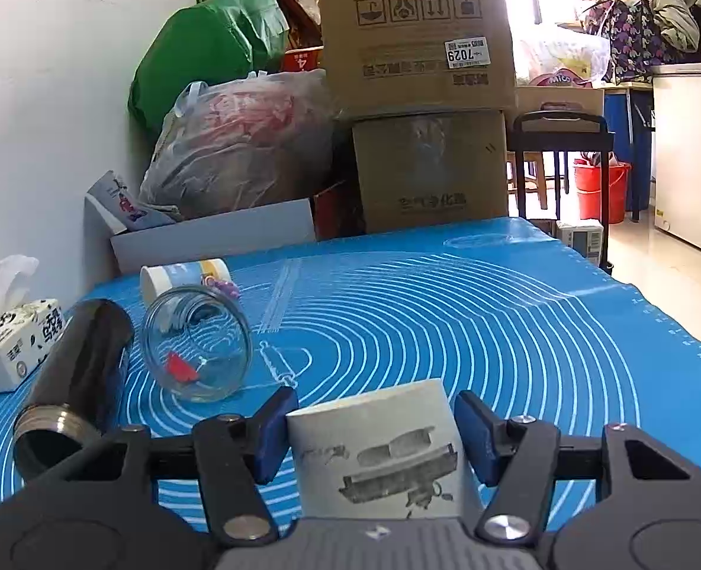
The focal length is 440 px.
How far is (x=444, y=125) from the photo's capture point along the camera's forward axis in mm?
634

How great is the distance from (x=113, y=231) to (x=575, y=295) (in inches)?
28.77

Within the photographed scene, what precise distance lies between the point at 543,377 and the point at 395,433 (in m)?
0.189

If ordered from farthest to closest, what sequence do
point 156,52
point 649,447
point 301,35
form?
point 301,35
point 156,52
point 649,447

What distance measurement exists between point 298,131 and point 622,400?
2.066 feet

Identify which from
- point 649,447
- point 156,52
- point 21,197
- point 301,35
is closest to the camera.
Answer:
point 649,447

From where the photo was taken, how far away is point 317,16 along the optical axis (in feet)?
3.911

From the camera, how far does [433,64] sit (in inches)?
20.93

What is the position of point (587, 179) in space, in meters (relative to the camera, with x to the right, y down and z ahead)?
(1.197, -0.548, 1.981)

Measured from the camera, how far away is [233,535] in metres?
0.058

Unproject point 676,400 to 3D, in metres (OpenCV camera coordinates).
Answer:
(0.194, 0.069, 0.205)

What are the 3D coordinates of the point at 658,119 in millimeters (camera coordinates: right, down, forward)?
(1473, -813, 1648)

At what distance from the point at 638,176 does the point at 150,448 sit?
2.501 meters

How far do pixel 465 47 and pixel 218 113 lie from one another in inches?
16.25

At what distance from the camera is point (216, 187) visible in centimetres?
67.2

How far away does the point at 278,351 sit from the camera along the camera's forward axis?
1.159 feet

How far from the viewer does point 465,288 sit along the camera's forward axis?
1.356 feet

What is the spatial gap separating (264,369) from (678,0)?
7.653 ft

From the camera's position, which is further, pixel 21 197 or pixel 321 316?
pixel 21 197

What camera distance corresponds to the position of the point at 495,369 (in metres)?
0.281

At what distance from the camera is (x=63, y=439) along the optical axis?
0.694 feet

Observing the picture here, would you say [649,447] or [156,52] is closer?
[649,447]

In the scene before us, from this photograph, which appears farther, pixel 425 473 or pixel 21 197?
pixel 21 197
